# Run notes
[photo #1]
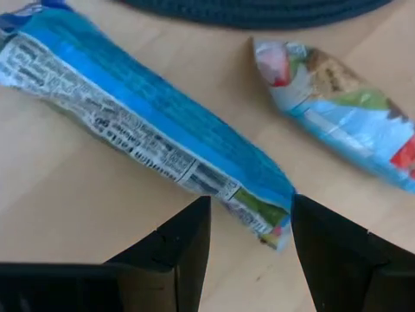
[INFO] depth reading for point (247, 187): 0.099 m
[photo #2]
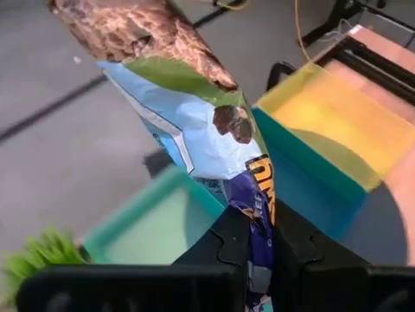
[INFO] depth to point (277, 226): 0.076 m
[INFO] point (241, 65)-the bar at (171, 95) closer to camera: the bar at (171, 95)
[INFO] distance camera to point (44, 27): 2.078 m
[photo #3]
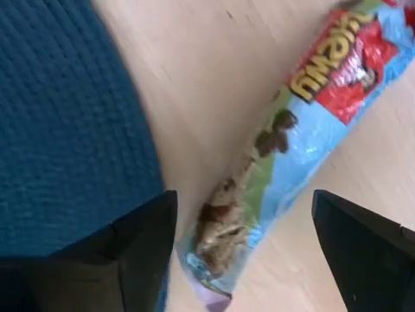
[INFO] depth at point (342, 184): 0.113 m
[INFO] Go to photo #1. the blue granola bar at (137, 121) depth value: 0.087 m
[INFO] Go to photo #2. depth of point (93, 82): 1.802 m
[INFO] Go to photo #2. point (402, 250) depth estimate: 0.453 m
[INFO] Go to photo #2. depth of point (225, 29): 2.121 m
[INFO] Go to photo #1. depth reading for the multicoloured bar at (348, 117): 0.117 m
